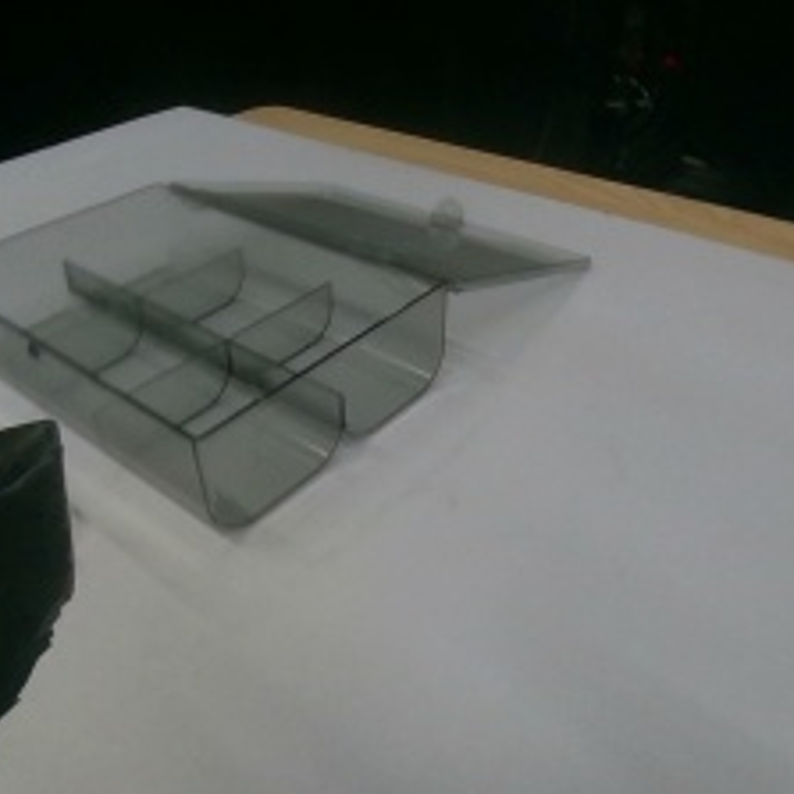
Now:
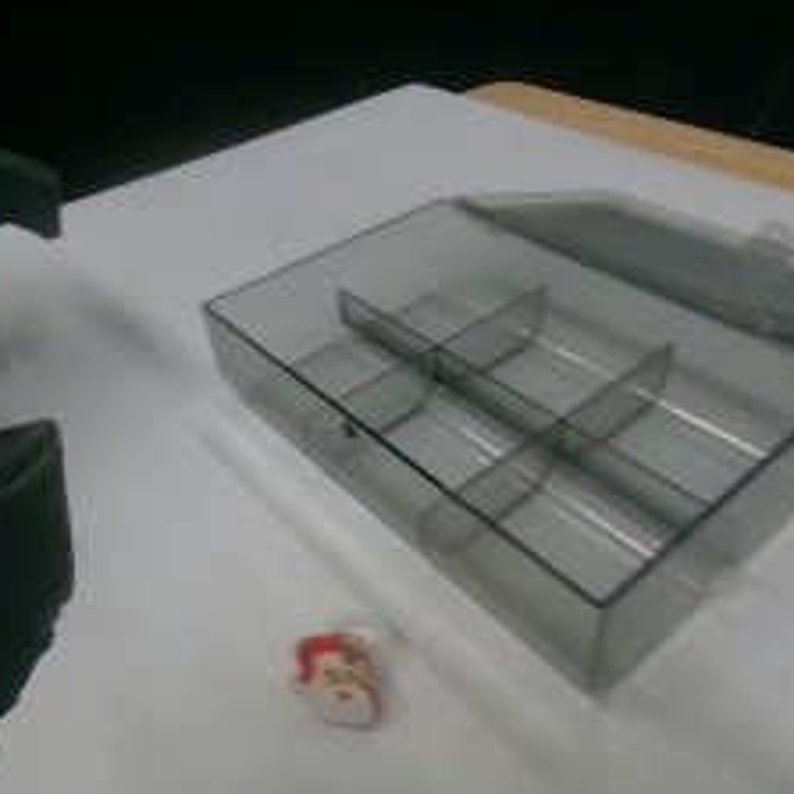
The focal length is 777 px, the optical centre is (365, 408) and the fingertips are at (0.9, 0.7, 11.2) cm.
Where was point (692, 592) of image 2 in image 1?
[318, 457]
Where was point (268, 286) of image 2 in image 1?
out of view
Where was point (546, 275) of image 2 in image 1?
[243, 242]
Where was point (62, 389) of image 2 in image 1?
out of view
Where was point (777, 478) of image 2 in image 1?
[374, 363]
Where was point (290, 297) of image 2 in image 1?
[15, 267]
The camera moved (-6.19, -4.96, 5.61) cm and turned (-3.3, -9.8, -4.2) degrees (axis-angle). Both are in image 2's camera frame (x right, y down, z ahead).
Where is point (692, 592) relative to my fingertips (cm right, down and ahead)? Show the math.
Match in image 1: (318, 457)
Lens distortion: small
With the camera's turn undone = (318, 457) rotated by (3.3, 9.8, 4.2) degrees = (449, 414)
Disparity in x = 449 - 692 = -243 px
Pixels from centre = 449 - 365 = 84 px
Depth = (focal length * move right - pixels from centre * move ahead) / disparity = (777 * (-6.19) - 84 * 5.61) / (-243) = (-4809.63 - 471.24) / (-243) = -5280.87 / (-243) = 21.7 cm
Right of the camera = (x - centre x) * depth / focal length = (692 - 365) * 21.7 / 777 = 9.1 cm
Down from the camera = (y - centre y) * depth / focal length = (592 - 408) * 21.7 / 777 = 5.1 cm
From the fingertips = (right, down, depth) - fingertips = (9.1, 5.1, 21.7) - (0.9, 0.7, 11.2) = (8.2, 4.4, 10.5) cm
Between the fingers? no
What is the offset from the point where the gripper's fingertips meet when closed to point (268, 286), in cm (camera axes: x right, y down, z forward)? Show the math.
Match in image 1: out of view, so can't triangulate
Depth: about 29.8 cm
Right of the camera = (x - centre x) * depth / focal length = (268 - 365) * 29.8 / 777 = -3.7 cm
Down from the camera = (y - centre y) * depth / focal length = (286 - 408) * 29.8 / 777 = -4.7 cm
From the fingertips = (right, down, depth) - fingertips = (-3.7, -4.7, 29.8) - (0.9, 0.7, 11.2) = (-4.6, -5.4, 18.6) cm
Between the fingers? no
